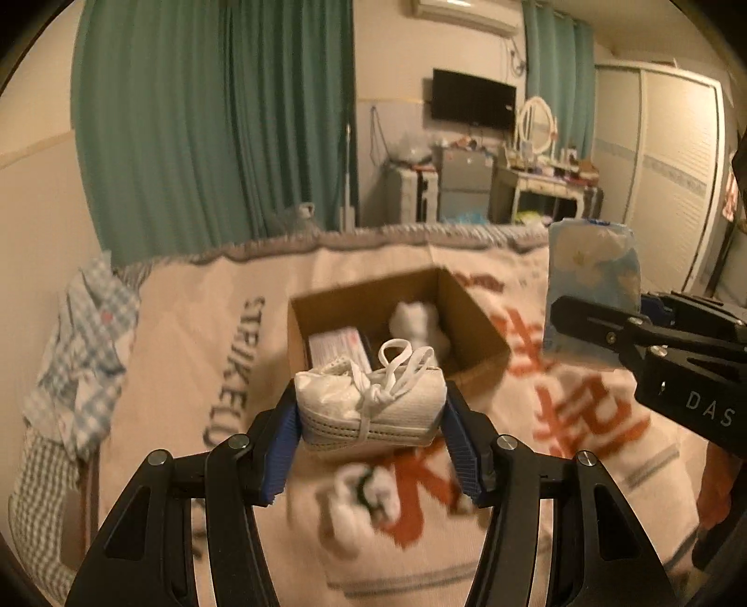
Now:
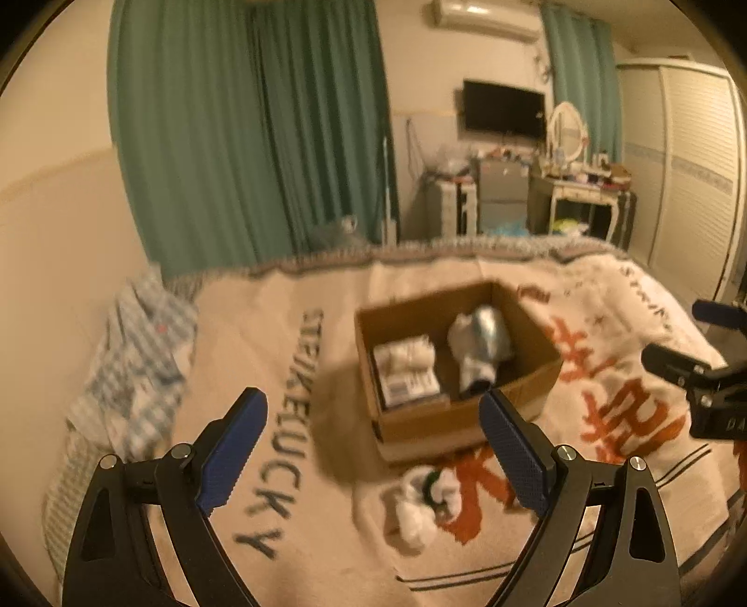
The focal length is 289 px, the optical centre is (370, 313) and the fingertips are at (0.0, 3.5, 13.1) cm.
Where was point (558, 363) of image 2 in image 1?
[506, 354]
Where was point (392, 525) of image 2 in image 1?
[327, 526]
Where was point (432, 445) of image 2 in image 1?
[365, 441]
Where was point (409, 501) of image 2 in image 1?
[342, 501]
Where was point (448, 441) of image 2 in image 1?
[383, 437]
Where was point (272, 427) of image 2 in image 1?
[205, 420]
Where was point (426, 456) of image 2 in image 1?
[363, 454]
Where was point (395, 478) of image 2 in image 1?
[328, 476]
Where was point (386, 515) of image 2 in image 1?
[320, 515]
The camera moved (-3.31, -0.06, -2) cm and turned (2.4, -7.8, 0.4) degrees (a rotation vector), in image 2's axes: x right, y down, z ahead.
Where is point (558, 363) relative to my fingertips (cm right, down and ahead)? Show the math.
Match in image 1: (506, 354)
Lens distortion: too large to triangulate
Depth by eye ≈ 25.1 cm
Right of the camera ≈ 19.5 cm
Down from the camera ≈ 5.2 cm
From the fingertips = (right, down, depth) - fingertips = (19.5, 5.2, 25.1) - (0.0, 3.5, 13.1) = (19.5, 1.7, 12.0) cm
Would closing now pinch that exact spot? no
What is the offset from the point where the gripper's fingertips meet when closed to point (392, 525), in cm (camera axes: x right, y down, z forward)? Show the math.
Match in image 1: (327, 526)
Lens distortion: too large to triangulate
Depth by eye ≈ 24.1 cm
Right of the camera ≈ 2.3 cm
Down from the camera ≈ 22.1 cm
From the fingertips = (right, down, depth) - fingertips = (2.3, 22.1, 24.1) - (0.0, 3.5, 13.1) = (2.3, 18.6, 11.0) cm
Would closing now pinch that exact spot? no
